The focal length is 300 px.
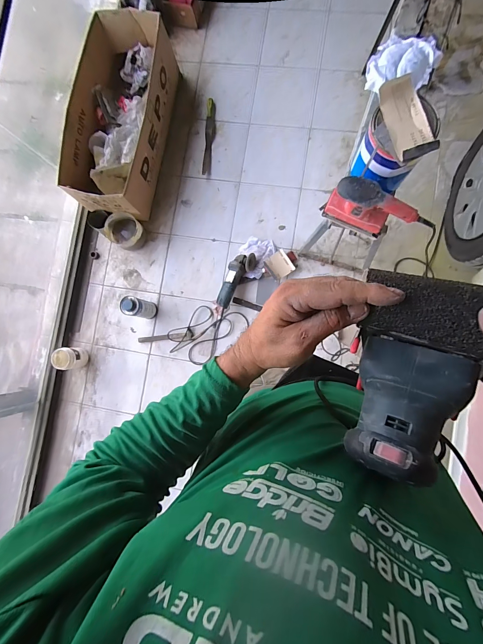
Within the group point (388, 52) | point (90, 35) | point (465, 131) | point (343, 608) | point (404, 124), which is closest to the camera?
point (343, 608)

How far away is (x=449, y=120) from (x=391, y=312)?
1871mm

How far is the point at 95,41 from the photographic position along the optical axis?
1412 millimetres

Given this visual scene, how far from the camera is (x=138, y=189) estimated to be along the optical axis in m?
1.39

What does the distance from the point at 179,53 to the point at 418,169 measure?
142.5 cm

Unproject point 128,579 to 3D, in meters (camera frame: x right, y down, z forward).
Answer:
(-0.061, 0.140, 0.160)

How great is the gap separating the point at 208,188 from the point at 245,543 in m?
1.63

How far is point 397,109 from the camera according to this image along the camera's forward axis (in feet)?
2.56

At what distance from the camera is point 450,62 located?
5.122 feet

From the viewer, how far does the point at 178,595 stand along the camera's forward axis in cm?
15.5

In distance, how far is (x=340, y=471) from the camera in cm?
25.9

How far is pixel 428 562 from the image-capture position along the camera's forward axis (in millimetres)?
204

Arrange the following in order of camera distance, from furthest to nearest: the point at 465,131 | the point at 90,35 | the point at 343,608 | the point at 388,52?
the point at 465,131 → the point at 90,35 → the point at 388,52 → the point at 343,608

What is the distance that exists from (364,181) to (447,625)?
2.968 ft

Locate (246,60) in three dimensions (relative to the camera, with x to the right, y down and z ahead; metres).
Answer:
(0.027, -1.404, 1.626)

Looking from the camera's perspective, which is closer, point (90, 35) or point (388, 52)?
point (388, 52)

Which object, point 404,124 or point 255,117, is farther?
point 255,117

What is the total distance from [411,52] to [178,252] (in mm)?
1200

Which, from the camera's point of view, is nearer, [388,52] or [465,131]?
[388,52]

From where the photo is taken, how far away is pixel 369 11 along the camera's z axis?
5.280 feet

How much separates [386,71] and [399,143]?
457mm

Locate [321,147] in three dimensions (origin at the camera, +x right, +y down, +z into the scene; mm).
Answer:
(422, -918, 1574)

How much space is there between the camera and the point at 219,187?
157.4 centimetres
